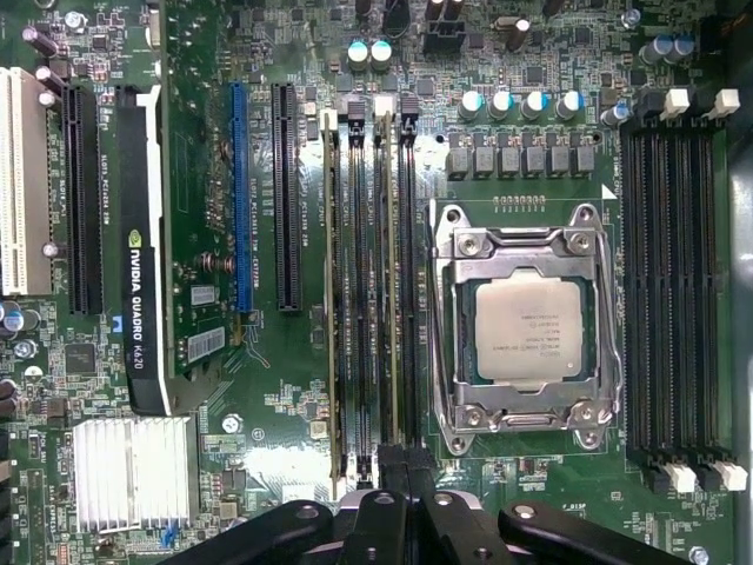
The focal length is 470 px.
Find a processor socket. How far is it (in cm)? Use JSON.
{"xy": [526, 326], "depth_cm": 18.7}
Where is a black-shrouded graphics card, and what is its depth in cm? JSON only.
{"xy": [146, 236], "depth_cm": 12.1}
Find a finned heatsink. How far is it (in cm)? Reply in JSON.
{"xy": [130, 472], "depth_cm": 18.0}
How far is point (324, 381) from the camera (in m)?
0.192
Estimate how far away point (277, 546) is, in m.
0.091
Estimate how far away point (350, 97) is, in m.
0.191
